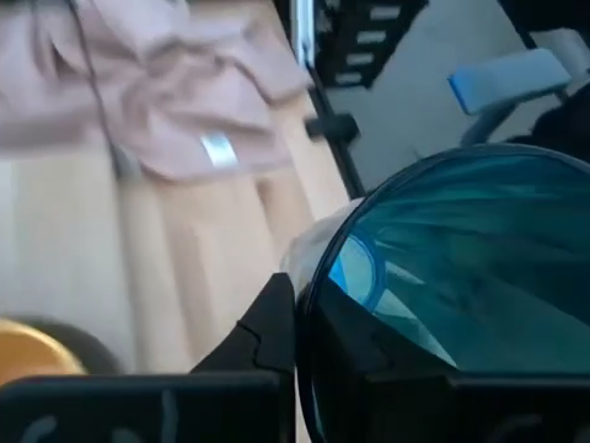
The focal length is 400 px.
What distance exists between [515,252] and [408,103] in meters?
1.67

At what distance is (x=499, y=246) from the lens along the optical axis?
136 mm

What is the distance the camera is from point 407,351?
6.6 cm

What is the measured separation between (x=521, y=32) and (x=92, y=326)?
8.180 ft

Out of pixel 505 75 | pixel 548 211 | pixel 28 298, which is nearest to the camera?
pixel 548 211

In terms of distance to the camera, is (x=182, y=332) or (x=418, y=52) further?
(x=418, y=52)

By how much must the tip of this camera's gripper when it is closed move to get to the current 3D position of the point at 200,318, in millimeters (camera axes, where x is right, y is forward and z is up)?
(-81, 222, -62)

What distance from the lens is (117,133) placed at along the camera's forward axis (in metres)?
0.35

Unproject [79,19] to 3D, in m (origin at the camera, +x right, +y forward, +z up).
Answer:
(-0.208, 0.366, 0.195)

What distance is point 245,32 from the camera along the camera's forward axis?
0.45 meters

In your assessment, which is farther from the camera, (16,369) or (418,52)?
(418,52)

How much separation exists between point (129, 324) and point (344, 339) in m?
0.24

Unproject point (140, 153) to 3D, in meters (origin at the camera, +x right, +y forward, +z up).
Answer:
(-0.146, 0.367, 0.065)

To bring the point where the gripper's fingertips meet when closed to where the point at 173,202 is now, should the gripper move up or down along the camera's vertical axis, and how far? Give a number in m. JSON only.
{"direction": "up", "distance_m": 0.038}

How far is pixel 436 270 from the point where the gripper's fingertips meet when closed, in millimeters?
60

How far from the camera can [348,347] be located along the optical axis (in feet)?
0.22

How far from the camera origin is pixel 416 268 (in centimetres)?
14.6

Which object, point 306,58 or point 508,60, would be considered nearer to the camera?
point 306,58

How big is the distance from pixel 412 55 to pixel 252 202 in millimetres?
1706

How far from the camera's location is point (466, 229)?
5.38 inches

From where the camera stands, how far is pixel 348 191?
16.63 inches

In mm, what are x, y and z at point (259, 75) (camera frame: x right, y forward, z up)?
(-38, 425, 156)

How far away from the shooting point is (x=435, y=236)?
14.1 centimetres

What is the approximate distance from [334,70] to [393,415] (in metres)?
0.67

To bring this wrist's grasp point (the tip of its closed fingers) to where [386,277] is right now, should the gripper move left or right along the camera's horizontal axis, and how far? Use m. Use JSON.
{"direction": "right", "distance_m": 0.032}

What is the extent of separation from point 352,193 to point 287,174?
71 millimetres

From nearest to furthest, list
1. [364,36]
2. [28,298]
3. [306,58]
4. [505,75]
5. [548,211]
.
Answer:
[548,211], [28,298], [306,58], [364,36], [505,75]
